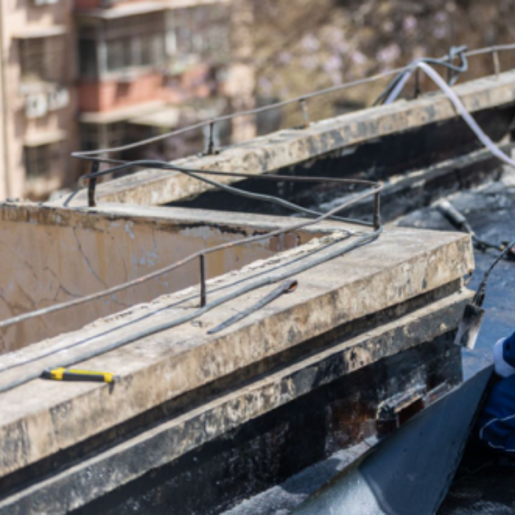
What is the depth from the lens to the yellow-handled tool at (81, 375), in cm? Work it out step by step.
Edges: (41, 373), (114, 376)
Actual span parallel to the image plane ≈ 20.1 cm
Apparent span = √((114 − 41)² + (376 − 373)²) = 73 px
Focal length ≈ 1100 px
Distance = focal length × actual span ÷ apparent span = 1100 × 20.1 ÷ 73 = 302.9 cm
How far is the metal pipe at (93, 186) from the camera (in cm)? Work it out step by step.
Edges: (95, 159), (90, 206)
Actual span parallel to the image plane ≈ 21.4 cm
Apparent span = √((95 − 90)² + (206 − 159)²) = 47 px
Distance = focal length × actual span ÷ apparent span = 1100 × 21.4 ÷ 47 = 500.9 cm
